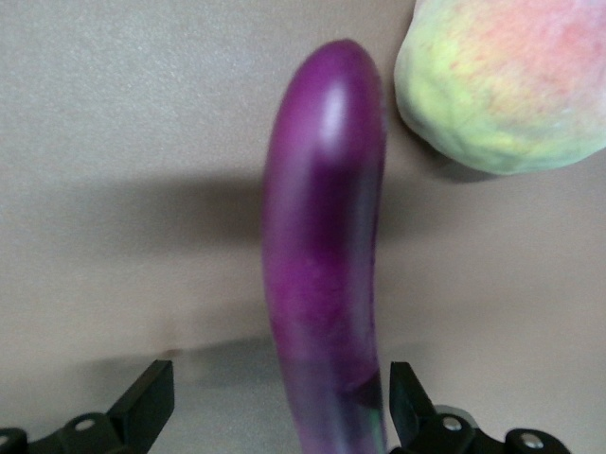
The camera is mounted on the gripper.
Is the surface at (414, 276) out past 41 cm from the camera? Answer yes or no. no
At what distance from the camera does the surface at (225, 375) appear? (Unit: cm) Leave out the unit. 16.0
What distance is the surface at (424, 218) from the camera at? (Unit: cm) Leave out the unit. 16.1
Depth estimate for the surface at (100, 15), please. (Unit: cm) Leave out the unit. 12.1
